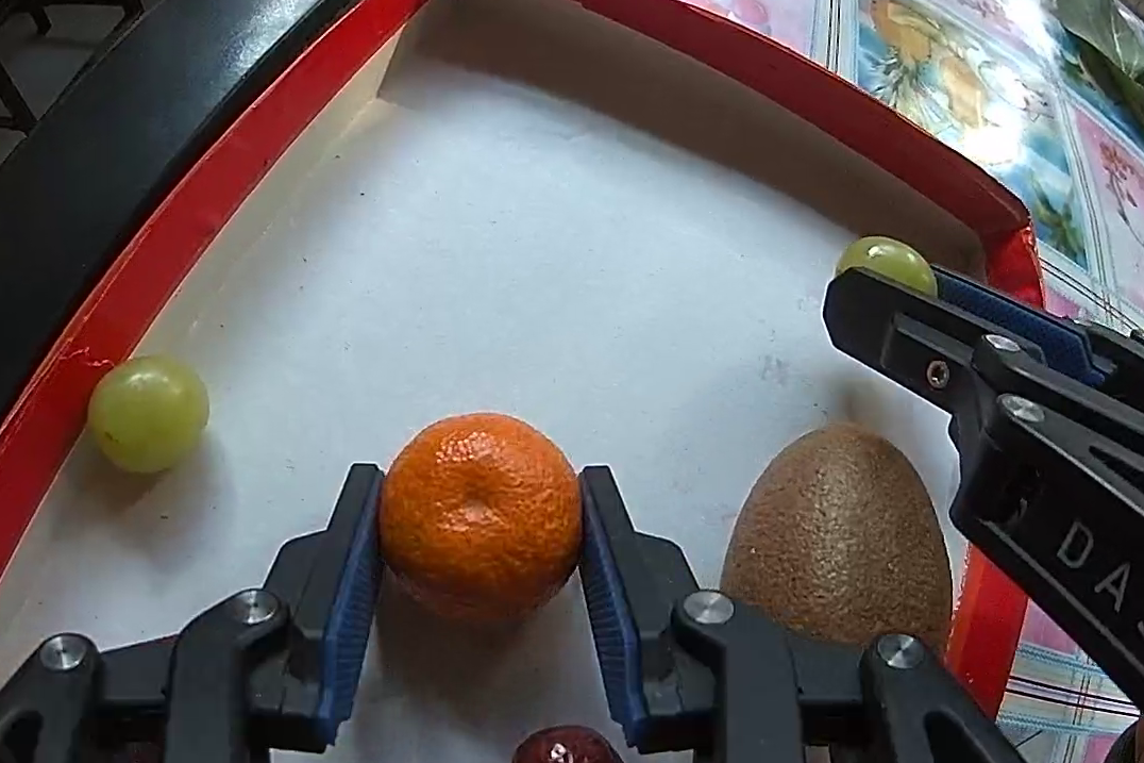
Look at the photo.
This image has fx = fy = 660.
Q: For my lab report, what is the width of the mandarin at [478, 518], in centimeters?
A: 3.4 cm
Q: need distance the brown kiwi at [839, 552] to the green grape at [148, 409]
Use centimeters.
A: 12.8 cm
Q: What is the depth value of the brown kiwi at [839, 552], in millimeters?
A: 93 mm
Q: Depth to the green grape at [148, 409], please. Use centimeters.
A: 11.5 cm
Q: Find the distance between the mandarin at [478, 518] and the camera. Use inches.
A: 3.9 in
